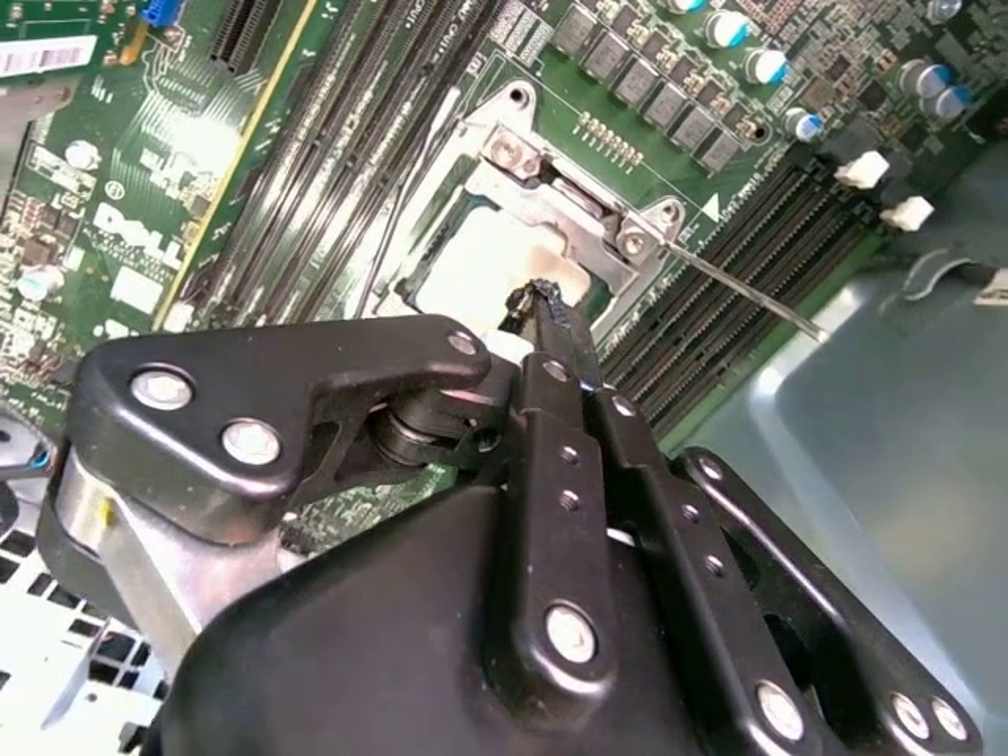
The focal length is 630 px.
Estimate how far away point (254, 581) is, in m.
0.070
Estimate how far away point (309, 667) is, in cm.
5.7
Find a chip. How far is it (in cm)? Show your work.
Location: (670, 101)
Edge pixels: (654, 124), (676, 90)
Span in pixels = √((676 - 654)² + (124 - 90)²) = 40 px
Real span ≈ 1.0 cm
Distance = focal length · real span / span in pixels = 630 · 1.0 / 40 = 15.8 cm
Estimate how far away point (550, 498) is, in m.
0.084
